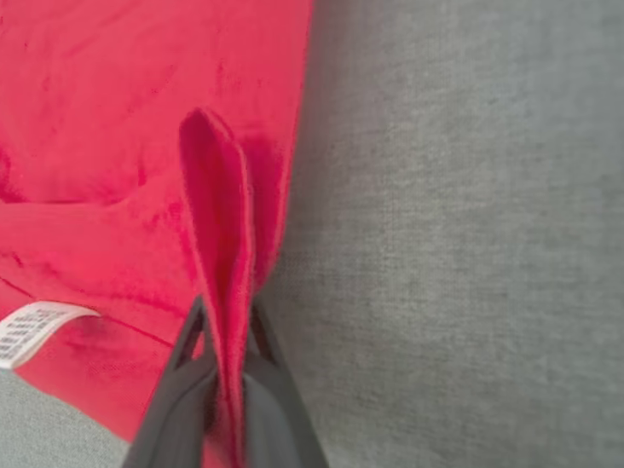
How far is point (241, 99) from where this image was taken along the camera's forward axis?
0.107 m

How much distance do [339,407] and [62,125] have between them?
13.4 cm

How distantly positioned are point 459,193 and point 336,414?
0.058 m

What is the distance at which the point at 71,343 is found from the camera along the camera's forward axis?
127 millimetres

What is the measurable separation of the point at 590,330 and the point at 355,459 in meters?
0.056

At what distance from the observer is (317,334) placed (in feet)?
0.352

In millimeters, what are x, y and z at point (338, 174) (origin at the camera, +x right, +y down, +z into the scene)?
(6, -14, 106)

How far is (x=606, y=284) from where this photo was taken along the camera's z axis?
86 millimetres

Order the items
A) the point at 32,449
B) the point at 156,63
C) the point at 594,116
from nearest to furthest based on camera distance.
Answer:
the point at 594,116
the point at 156,63
the point at 32,449

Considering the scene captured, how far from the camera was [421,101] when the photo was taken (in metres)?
0.099

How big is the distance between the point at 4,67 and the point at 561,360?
0.709ft

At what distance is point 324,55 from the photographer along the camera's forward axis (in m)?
0.108

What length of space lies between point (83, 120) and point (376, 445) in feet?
0.441

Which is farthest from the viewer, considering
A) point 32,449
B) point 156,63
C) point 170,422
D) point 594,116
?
point 32,449

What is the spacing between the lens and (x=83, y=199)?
0.136 m

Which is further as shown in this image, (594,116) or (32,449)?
(32,449)

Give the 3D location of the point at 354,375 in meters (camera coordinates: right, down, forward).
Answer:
(0.009, 0.033, 0.104)

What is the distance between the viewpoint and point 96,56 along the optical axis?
0.445ft

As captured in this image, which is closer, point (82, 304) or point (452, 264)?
point (452, 264)

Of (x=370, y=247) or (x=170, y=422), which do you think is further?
(x=370, y=247)

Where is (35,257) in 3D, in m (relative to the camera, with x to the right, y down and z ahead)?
(-0.102, 0.009, 0.140)

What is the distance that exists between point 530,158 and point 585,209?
0.043 ft

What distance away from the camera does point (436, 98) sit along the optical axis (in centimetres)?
9.8
